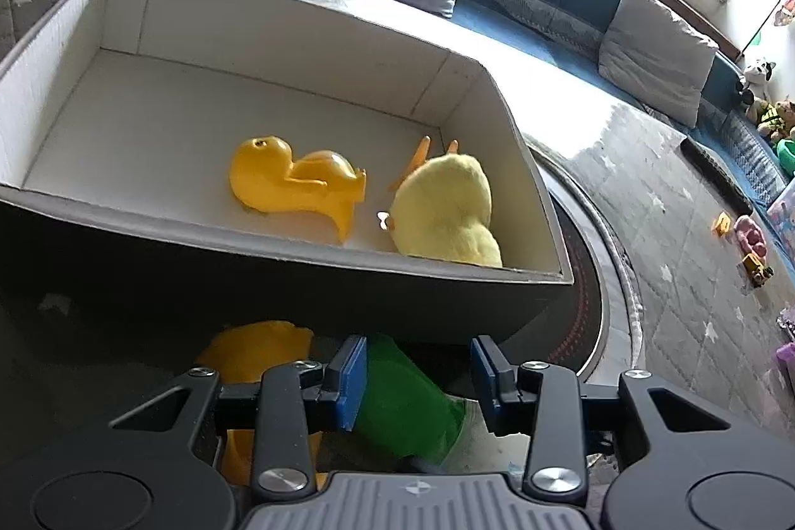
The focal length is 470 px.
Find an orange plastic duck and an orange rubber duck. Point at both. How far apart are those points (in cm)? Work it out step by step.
Orange plastic duck: pixel (290, 182), depth ≈ 22.5 cm
Orange rubber duck: pixel (256, 346), depth ≈ 15.0 cm
Difference in the image plane ≈ 6.4 cm
Depth difference = 22.5 − 15.0 = 7.5 cm
Distance = √(difference in the image plane² + depth difference²) = √(6.4² + 7.5²) = 9.9 cm
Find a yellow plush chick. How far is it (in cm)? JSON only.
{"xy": [449, 207], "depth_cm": 23.1}
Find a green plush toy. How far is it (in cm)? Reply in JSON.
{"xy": [405, 409], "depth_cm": 18.5}
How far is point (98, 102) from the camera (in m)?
0.23
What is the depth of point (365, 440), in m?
0.19
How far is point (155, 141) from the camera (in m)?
0.23
